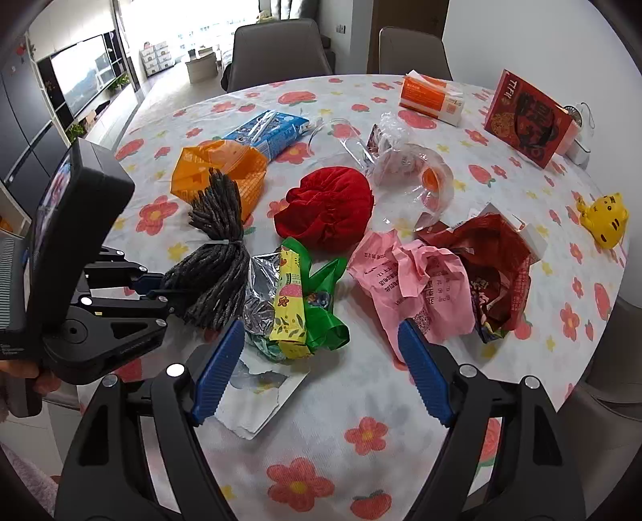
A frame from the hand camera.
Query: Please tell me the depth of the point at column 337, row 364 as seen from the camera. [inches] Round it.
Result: 8
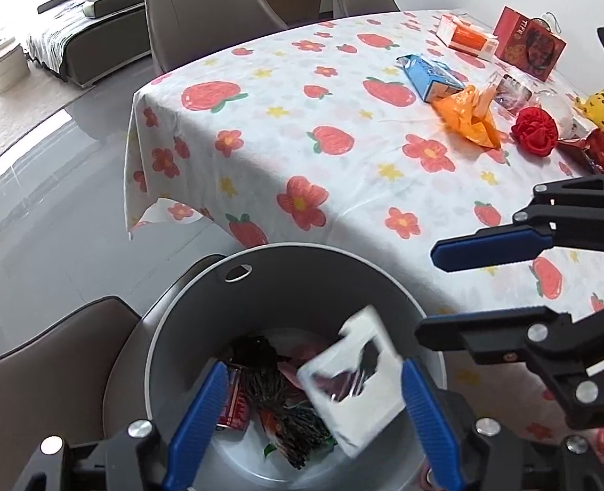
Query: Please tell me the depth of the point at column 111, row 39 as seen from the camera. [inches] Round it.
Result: 62
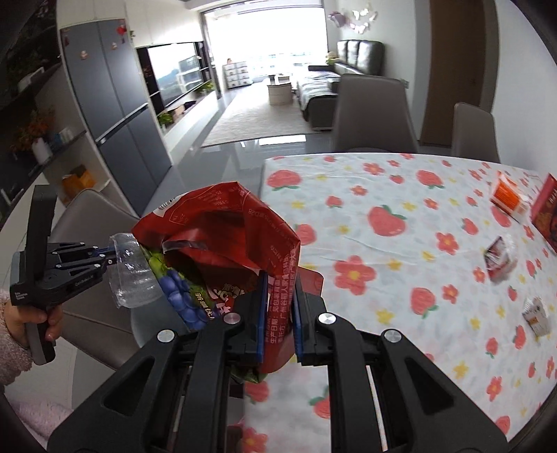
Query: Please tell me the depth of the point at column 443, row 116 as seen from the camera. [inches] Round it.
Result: 66
